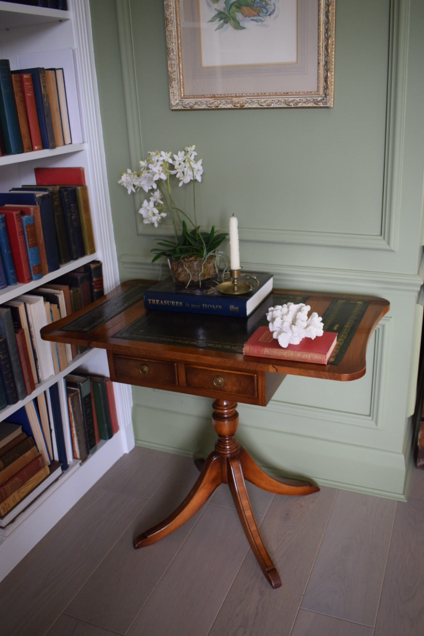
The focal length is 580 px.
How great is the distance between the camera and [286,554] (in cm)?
193

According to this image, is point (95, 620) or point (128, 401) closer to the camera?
point (95, 620)

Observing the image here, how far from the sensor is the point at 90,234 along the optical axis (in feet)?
7.20

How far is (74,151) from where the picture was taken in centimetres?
207

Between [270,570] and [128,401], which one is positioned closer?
[270,570]

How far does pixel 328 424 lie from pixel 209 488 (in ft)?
1.69

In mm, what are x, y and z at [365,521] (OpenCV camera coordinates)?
(547, 725, 2049)

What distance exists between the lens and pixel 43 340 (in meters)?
2.01

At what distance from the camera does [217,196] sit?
206 cm

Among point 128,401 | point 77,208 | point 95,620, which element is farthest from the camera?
point 128,401

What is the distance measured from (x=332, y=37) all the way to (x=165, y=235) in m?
0.89

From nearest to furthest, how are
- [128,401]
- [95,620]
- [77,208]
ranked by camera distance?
[95,620] → [77,208] → [128,401]

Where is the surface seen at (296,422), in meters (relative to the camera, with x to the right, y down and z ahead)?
(0.33, 0.41, 2.24)

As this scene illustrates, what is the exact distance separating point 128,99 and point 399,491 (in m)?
1.74

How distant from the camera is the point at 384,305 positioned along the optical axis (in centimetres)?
183

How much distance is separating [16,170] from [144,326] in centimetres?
92

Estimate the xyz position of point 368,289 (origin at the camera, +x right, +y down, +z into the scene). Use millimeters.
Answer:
(528, -95, 1949)

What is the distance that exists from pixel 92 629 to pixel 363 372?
1113 mm

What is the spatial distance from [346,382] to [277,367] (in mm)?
733

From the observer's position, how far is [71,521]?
84.8 inches

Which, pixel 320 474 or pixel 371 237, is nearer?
pixel 371 237

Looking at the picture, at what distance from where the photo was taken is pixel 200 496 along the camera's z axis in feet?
6.62

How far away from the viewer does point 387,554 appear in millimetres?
1895
